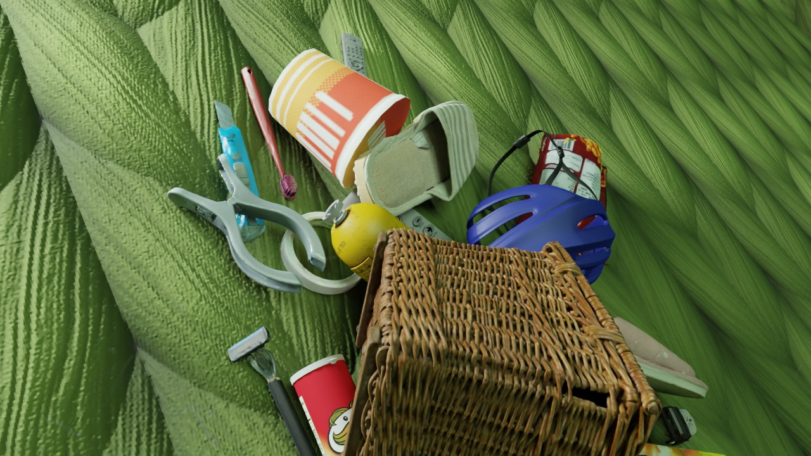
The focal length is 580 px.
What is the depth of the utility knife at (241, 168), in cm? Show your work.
Opposite edges: (226, 104), (254, 239)
Real size across the line of sight ≈ 14.9 cm
Size in pixels = sqrt((254 - 226)^2 + (239 - 104)^2) = 138 px
Distance from the camera = focal length * real size / size in pixels = 580 * 14.9 / 138 = 62.6 cm
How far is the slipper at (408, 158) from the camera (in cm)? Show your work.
Opposite edges: (362, 202), (476, 121)
Real size across the line of sight ≈ 17.0 cm
Size in pixels = sqrt((476 - 362)^2 + (202 - 121)^2) = 140 px
Distance from the camera = focal length * real size / size in pixels = 580 * 17.0 / 140 = 70.4 cm
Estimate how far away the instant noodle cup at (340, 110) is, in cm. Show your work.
Opposite edges: (287, 64), (378, 143)
Real size across the line of sight ≈ 13.9 cm
Size in pixels = sqrt((378 - 287)^2 + (143 - 64)^2) = 121 px
Distance from the camera = focal length * real size / size in pixels = 580 * 13.9 / 121 = 66.6 cm
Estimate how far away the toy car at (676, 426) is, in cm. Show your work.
Opposite edges: (673, 406), (673, 445)
Real size across the line of sight ≈ 4.7 cm
Size in pixels = 445 - 406 = 39 px
Distance from the camera = focal length * real size / size in pixels = 580 * 4.7 / 39 = 69.9 cm
